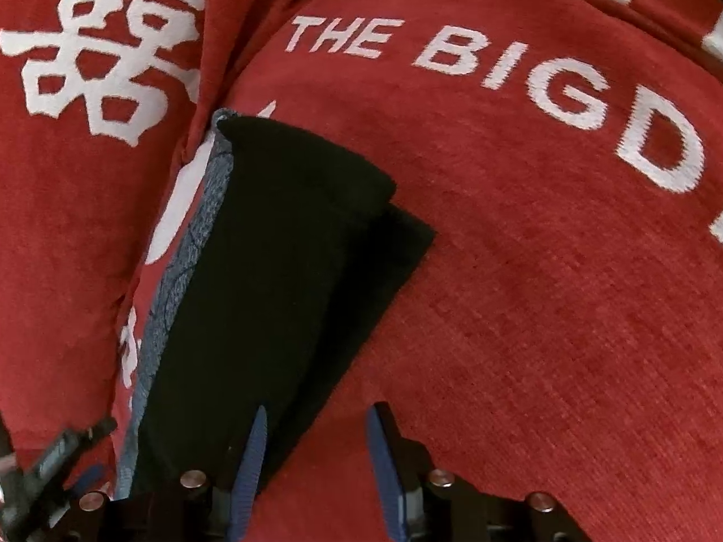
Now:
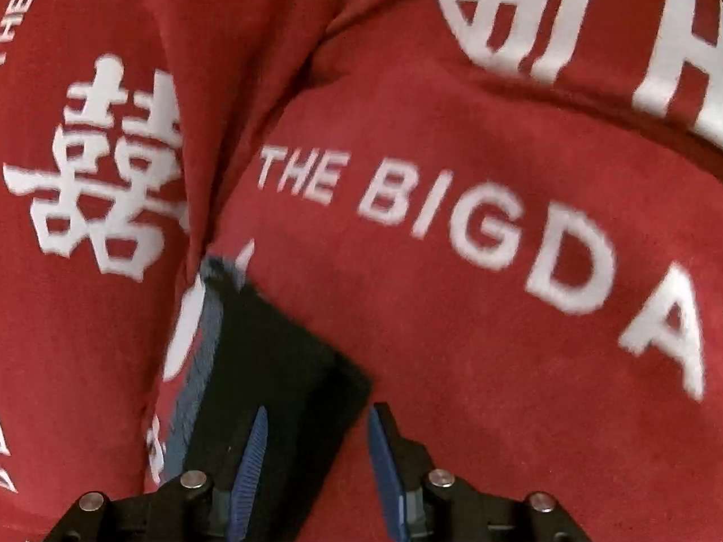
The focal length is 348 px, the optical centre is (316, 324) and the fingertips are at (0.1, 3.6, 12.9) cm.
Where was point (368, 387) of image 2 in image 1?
[425, 243]
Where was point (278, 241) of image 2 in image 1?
[311, 92]
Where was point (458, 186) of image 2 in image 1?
[536, 53]
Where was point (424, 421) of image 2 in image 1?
[495, 286]
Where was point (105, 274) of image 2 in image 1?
[96, 136]
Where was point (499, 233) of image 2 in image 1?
[584, 99]
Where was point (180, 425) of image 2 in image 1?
[162, 307]
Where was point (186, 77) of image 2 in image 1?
out of view
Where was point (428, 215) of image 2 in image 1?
[501, 73]
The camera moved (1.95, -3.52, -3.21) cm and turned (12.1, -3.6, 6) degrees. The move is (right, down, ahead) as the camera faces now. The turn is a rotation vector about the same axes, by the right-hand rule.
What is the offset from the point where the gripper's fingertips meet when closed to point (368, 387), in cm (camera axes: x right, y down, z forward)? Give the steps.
Same point in image 1: (425, 243)
Lens distortion: small
Corrected for the turn = (425, 243) rotated by (-12.1, 3.6, -6) degrees = (441, 305)
Parallax in y = 305 - 387 = -82 px
Pixels from centre = 305 - 324 = -19 px
Depth = (focal length * move down - pixels from centre * move ahead) / parallax = (348 * (-3.52) - (-19) * (-3.21)) / (-82) = (-1224.96 - 60.99) / (-82) = -1285.95 / (-82) = 15.7 cm
Right of the camera = (x - centre x) * depth / focal length = (368 - 316) * 15.7 / 348 = 2.3 cm
Down from the camera = (y - centre y) * depth / focal length = (387 - 324) * 15.7 / 348 = 2.8 cm
From the fingertips = (right, down, depth) - fingertips = (2.3, 2.8, 15.7) - (0.1, 3.6, 12.9) = (2.2, -0.8, 2.8) cm
Would the fingertips close on that exact spot? no
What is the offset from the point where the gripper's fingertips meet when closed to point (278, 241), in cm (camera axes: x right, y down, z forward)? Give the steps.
Same point in image 1: (311, 92)
Lens distortion: too large to triangulate
Estimated depth: about 21.4 cm
Right of the camera = (x - centre x) * depth / focal length = (278 - 316) * 21.4 / 348 = -2.3 cm
Down from the camera = (y - centre y) * depth / focal length = (241 - 324) * 21.4 / 348 = -5.1 cm
From the fingertips = (right, down, depth) - fingertips = (-2.3, -5.1, 21.4) - (0.1, 3.6, 12.9) = (-2.4, -8.7, 8.5) cm
Would the fingertips close on that exact spot? no
